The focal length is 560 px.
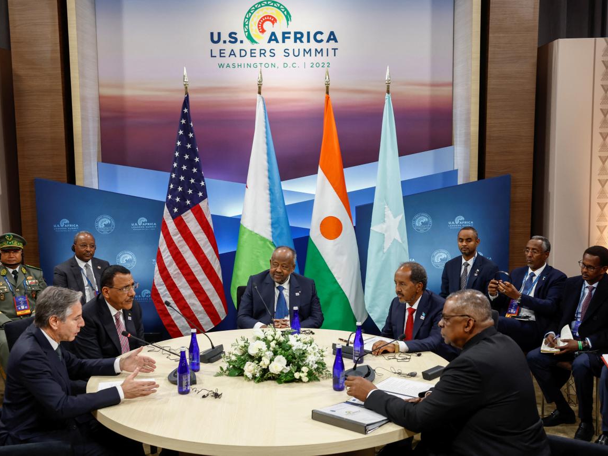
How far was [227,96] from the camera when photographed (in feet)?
21.7

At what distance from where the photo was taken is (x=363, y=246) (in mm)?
6260

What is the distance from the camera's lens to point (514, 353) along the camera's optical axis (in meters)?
2.66

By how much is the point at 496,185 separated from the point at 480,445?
392 cm

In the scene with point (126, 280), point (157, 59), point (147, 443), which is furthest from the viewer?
point (157, 59)

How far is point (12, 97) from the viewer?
633cm

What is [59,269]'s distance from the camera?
214 inches

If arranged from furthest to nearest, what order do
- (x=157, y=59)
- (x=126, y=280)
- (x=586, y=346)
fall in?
(x=157, y=59), (x=586, y=346), (x=126, y=280)

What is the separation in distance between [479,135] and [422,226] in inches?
50.3

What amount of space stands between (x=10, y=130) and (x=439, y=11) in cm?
511

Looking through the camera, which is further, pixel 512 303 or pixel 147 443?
pixel 512 303

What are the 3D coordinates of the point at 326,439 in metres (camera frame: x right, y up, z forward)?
(0.10, -0.93, 2.45)

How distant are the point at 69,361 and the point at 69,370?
0.05m

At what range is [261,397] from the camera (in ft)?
9.69

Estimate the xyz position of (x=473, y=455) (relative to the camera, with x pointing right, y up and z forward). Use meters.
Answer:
(0.77, -1.04, 2.55)

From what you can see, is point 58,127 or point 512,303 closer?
point 512,303

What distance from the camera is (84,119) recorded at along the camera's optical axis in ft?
20.5

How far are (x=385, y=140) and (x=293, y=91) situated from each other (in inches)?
56.6

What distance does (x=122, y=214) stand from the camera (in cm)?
609

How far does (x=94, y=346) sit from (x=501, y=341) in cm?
254

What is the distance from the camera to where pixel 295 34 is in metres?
6.55

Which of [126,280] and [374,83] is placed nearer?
[126,280]

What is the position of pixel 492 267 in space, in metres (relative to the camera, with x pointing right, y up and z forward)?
(1.78, -0.37, 5.28)
